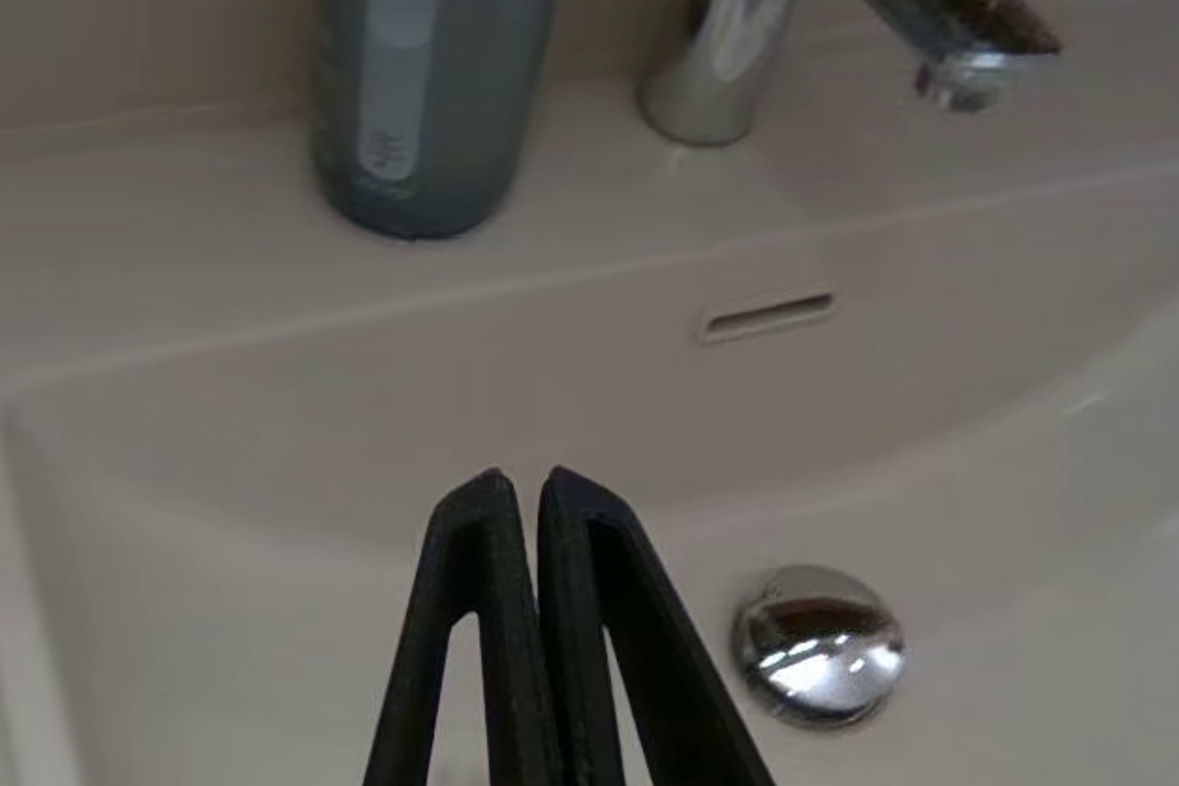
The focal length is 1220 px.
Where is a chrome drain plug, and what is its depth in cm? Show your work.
Position in the image: (817, 642)
Edge pixels: (753, 593), (883, 704)
Size in pixels = √((883 - 753)² + (704 - 593)²) = 171 px
Real size ≈ 6.7 cm
Distance = focal length × real size / size in pixels = 1220 × 6.7 / 171 = 47.8 cm
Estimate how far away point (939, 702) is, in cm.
47.9
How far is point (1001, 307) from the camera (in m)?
0.510
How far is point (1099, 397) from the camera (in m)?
0.539
